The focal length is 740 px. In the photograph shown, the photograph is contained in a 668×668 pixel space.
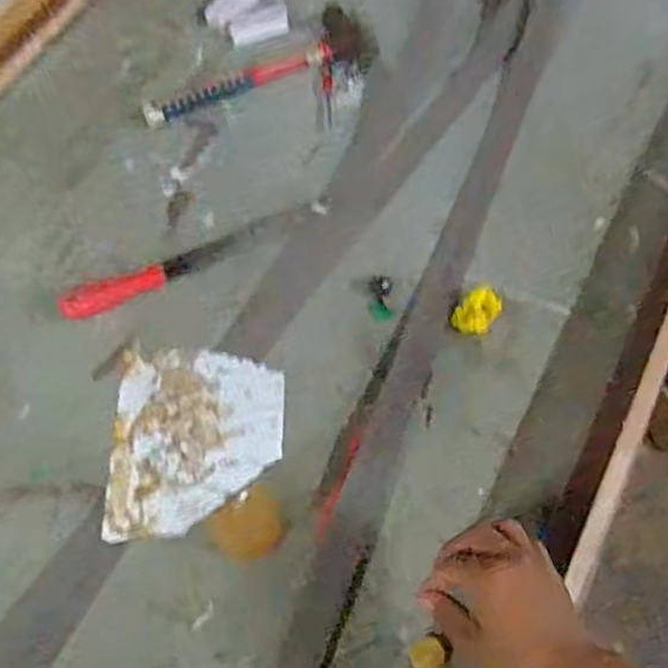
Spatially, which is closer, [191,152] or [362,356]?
[362,356]

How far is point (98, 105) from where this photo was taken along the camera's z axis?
93.8cm

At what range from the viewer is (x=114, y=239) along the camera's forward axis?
2.755 feet

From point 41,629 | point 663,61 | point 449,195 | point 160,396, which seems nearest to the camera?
point 160,396

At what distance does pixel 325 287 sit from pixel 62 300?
26.5cm

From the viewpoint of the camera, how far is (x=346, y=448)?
2.222ft

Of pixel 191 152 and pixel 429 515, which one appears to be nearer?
pixel 429 515

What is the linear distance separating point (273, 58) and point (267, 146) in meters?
0.140

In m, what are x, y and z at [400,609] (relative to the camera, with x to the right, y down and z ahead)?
(0.056, 0.233, 0.590)

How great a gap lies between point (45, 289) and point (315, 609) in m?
0.441

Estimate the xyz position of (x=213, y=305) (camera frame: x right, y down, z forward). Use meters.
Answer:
(-0.119, -0.024, 0.782)

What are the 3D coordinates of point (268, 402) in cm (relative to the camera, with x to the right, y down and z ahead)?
(-4.2, 4.8, 49.5)

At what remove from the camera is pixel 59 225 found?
2.823ft

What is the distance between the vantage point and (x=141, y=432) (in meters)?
0.491

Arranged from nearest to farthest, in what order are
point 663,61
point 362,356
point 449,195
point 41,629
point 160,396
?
point 160,396 < point 41,629 < point 362,356 < point 449,195 < point 663,61

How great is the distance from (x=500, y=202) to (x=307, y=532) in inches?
17.05

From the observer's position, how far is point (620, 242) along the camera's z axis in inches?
31.29

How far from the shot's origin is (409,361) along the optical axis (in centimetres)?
73.0

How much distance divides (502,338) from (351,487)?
225mm

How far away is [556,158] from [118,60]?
0.527 m

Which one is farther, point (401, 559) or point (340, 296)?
point (340, 296)

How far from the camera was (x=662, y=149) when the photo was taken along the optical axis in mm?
857

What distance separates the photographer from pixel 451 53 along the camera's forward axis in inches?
37.71
